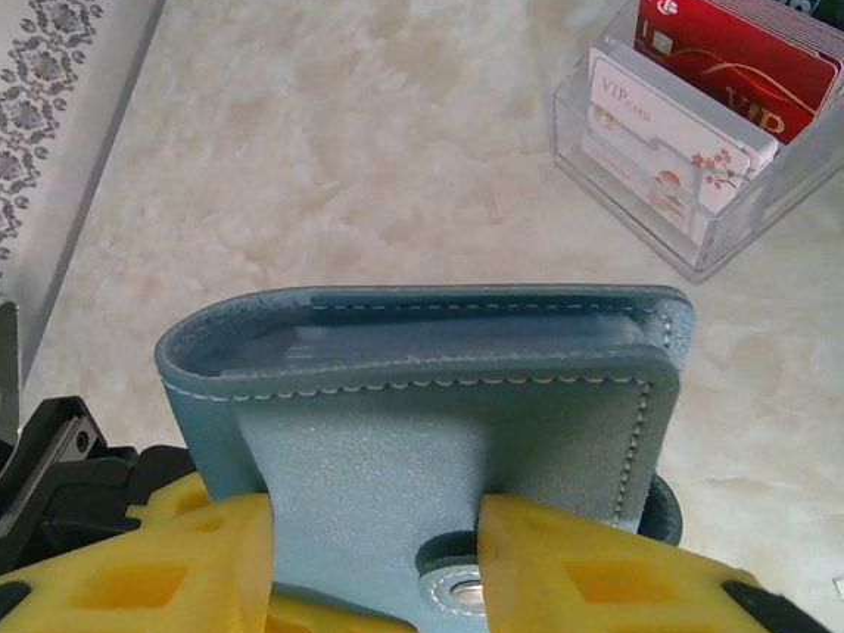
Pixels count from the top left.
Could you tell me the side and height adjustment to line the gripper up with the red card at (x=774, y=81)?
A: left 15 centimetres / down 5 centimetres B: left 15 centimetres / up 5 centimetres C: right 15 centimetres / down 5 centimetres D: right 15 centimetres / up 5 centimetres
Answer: D
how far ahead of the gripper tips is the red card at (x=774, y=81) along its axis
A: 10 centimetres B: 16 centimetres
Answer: B
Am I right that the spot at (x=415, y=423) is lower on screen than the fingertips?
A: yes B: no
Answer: B
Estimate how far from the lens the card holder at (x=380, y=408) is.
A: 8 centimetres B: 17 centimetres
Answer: A
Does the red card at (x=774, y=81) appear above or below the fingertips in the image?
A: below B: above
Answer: B
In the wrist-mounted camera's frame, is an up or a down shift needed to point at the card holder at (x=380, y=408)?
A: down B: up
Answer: B
